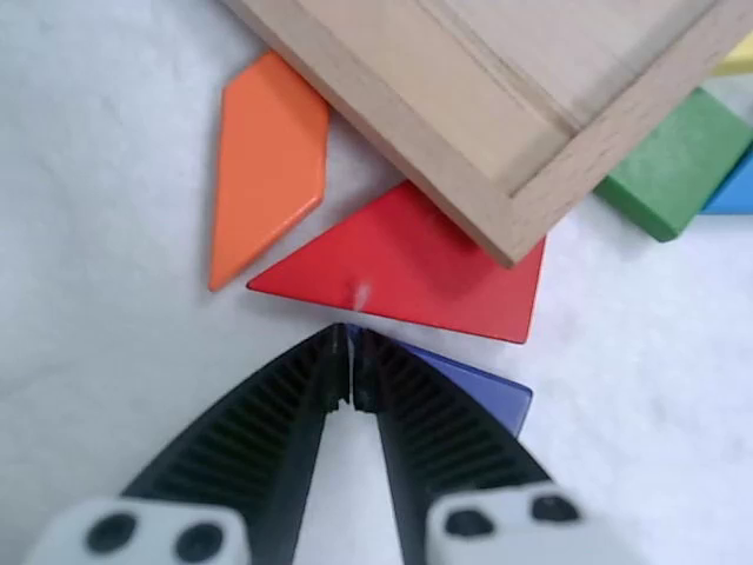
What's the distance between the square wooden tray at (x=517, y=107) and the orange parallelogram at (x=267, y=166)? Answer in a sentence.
Between the square wooden tray and the orange parallelogram, the distance is 64 mm.
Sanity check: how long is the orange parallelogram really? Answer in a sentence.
The longest visible dimension of the orange parallelogram is 50 mm.
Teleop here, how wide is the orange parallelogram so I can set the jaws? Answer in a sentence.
Side to side, the width of the orange parallelogram is about 27 mm.
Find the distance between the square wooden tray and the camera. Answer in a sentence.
Seen from the camera, the square wooden tray lies at a depth of 132 mm.
